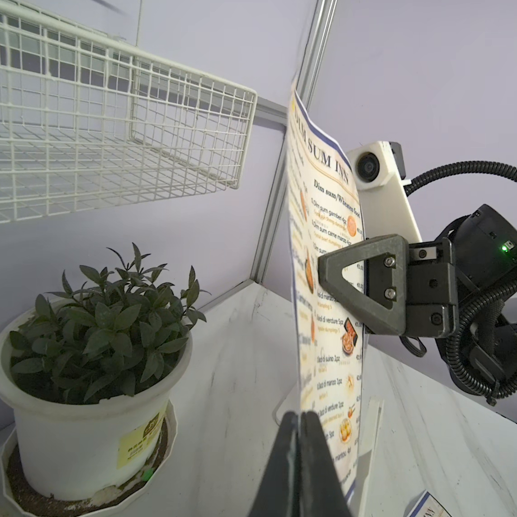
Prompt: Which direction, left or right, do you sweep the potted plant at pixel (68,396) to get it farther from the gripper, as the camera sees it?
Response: left

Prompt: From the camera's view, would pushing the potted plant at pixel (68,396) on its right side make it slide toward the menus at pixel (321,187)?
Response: no

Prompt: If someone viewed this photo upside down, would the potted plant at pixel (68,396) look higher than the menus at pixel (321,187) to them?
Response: yes

